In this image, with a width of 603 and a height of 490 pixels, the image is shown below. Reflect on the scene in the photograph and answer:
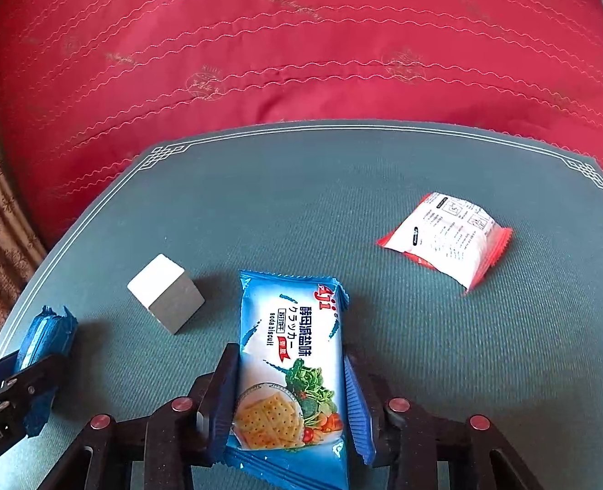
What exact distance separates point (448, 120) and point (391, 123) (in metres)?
0.115

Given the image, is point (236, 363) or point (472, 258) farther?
point (472, 258)

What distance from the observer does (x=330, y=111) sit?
1.333 feet

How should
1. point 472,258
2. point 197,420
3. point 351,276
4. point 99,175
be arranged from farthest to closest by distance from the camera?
point 99,175 > point 351,276 > point 472,258 > point 197,420

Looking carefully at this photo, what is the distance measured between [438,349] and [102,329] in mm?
218

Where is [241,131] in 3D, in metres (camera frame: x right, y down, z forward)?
(-0.088, -0.173, 0.394)

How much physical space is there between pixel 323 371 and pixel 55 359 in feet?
0.549

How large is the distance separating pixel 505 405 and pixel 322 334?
101mm

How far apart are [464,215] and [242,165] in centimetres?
23.0

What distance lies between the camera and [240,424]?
0.086 meters

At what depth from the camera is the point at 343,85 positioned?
0.384m

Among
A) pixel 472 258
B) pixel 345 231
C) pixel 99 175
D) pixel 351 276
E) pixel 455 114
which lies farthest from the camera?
pixel 99 175

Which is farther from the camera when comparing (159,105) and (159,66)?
(159,105)

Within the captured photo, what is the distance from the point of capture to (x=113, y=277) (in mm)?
200

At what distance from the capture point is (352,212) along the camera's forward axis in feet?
0.691

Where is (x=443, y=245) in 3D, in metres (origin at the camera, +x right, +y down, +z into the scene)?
(0.081, -0.002, 0.146)

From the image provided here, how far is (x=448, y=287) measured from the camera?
149 mm

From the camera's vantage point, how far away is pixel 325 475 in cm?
7.3

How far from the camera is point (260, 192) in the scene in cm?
25.0

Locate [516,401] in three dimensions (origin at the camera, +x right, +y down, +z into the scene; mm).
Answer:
(108, 72, 92)

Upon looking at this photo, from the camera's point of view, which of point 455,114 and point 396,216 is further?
point 455,114

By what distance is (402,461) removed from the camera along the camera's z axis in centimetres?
4.9

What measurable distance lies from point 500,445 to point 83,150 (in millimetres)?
731
